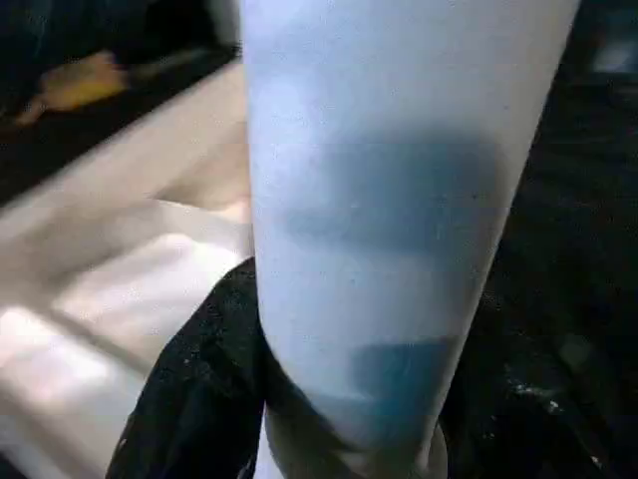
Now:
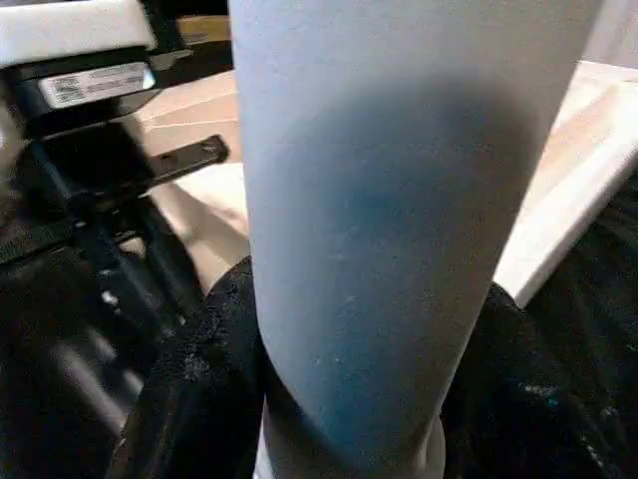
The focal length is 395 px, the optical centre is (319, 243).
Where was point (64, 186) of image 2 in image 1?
out of view
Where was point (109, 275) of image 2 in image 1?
out of view
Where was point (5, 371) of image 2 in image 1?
out of view
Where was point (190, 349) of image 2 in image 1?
on the gripper
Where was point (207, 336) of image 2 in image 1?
on the gripper
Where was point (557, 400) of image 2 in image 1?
on the gripper
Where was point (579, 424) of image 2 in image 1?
on the gripper
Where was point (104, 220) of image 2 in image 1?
out of view
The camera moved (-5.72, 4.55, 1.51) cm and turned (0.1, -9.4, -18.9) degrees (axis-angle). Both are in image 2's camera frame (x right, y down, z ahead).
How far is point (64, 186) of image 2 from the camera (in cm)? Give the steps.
In image 1: out of view, so can't triangulate
Depth ≈ 18.2 cm
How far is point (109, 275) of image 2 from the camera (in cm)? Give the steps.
In image 1: out of view, so can't triangulate
Depth ≈ 19.6 cm
